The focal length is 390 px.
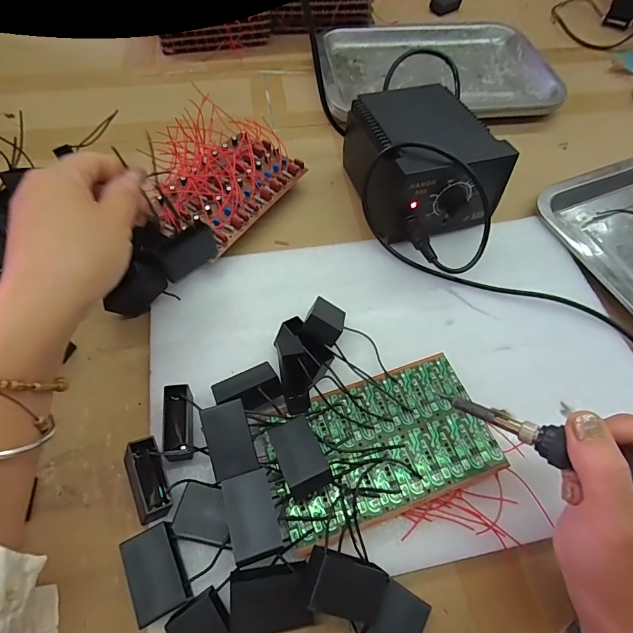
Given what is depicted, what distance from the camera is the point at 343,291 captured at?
358mm

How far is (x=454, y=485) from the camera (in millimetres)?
271

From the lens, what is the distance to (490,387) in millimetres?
326

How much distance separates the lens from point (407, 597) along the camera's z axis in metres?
0.24

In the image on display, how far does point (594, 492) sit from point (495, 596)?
0.12 m

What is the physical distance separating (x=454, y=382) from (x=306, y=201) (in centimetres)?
25.4

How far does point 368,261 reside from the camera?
37.3cm

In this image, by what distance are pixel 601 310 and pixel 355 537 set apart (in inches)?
11.84

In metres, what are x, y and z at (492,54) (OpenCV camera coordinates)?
(0.267, -0.399, 0.595)

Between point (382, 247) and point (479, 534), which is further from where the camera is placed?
point (382, 247)

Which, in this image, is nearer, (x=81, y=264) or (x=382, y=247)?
(x=81, y=264)

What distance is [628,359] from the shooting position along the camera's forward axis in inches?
13.35

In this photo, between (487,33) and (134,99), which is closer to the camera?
(134,99)

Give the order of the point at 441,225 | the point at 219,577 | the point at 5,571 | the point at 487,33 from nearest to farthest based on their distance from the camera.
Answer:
the point at 5,571 → the point at 219,577 → the point at 441,225 → the point at 487,33

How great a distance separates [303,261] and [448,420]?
19.0 centimetres

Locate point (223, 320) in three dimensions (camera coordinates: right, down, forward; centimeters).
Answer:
(-8.2, 0.4, 34.5)

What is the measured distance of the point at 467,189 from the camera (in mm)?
362

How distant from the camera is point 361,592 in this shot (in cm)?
23.2

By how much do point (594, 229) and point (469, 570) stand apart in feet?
1.21

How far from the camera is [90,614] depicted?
0.25 meters

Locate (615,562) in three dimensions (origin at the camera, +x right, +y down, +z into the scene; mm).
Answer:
(143, 118, 187)

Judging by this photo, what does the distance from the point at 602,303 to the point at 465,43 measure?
0.48 metres

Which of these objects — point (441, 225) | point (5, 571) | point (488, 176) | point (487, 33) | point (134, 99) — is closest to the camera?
point (5, 571)
